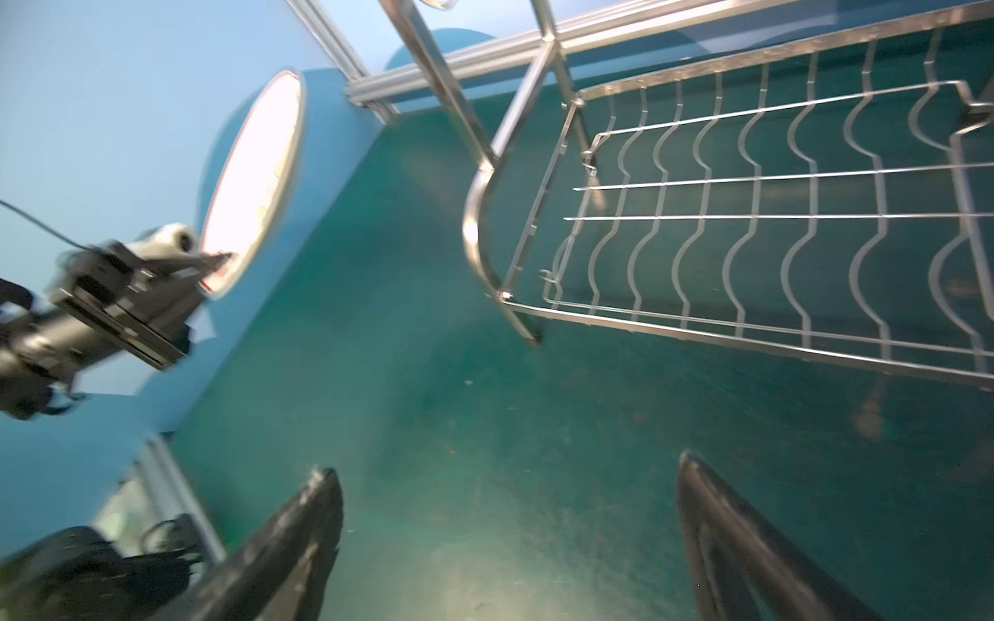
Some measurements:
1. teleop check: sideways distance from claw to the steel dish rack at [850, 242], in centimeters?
Right: 27.2 cm
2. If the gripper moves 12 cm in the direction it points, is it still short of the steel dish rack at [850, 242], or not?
Yes
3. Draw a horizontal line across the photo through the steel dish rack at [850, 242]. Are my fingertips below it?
Yes
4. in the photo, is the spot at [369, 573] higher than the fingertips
No
